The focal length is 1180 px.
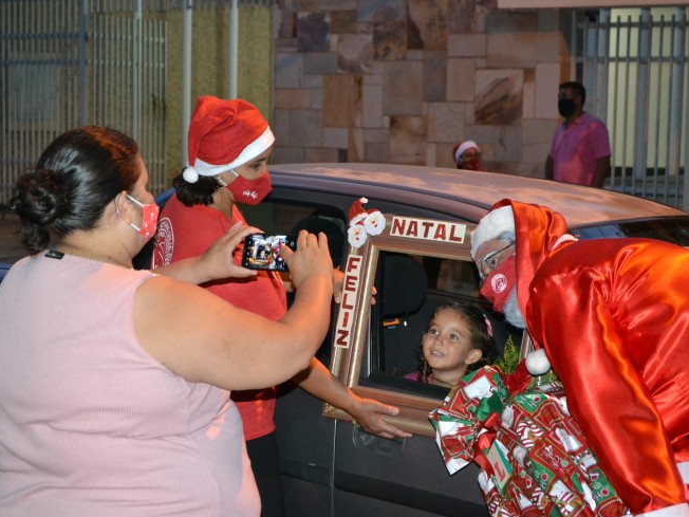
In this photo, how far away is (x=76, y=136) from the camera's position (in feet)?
8.32

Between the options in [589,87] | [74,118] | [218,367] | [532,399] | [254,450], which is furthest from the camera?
[74,118]

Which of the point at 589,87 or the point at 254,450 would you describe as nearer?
the point at 254,450

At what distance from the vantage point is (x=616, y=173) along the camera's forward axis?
1198 centimetres

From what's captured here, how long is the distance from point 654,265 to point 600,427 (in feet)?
1.35

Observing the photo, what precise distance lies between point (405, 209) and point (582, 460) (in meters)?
1.19

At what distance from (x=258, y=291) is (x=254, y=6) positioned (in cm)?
1109

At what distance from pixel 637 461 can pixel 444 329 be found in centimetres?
146

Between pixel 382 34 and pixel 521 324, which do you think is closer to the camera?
pixel 521 324

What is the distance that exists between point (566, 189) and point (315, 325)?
6.24 feet

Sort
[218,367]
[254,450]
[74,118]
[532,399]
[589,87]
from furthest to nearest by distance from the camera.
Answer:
[74,118] > [589,87] > [254,450] > [532,399] > [218,367]

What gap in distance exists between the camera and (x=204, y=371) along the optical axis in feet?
7.87

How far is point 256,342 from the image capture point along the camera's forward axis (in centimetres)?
244

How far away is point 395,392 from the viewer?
3574mm

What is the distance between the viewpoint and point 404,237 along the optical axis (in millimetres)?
3602

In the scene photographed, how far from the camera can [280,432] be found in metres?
3.81

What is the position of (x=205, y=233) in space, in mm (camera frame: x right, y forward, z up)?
(-431, 3677, 79)

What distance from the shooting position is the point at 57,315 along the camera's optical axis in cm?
242

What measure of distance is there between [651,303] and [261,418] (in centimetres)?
138

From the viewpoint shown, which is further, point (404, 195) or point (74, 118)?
point (74, 118)

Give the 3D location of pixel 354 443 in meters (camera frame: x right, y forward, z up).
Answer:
(0.03, 3.61, -0.56)

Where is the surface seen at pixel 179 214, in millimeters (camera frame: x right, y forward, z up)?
(-523, 3748, 140)

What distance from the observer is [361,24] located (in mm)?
12479
